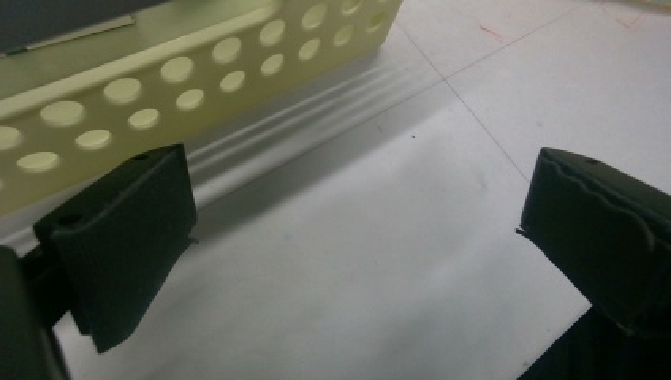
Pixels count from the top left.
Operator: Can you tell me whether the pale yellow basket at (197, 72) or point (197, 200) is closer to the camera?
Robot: pale yellow basket at (197, 72)
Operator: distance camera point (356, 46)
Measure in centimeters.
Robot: 14.6
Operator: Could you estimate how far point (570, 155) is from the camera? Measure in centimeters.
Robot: 7.7
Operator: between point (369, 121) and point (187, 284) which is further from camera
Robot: point (369, 121)
